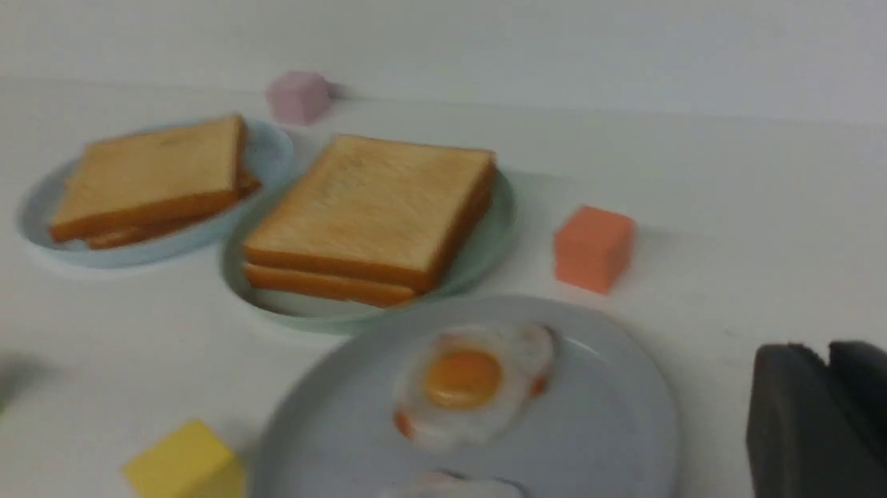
closer to viewer the mint-green plate at pixel (317, 315) vs the top slice at pixel (154, 177): the mint-green plate
sensor-to-grey plate at pixel (588, 444) distance: 333 mm
gripper opening for the fried egg at pixel (467, 384): 85 mm
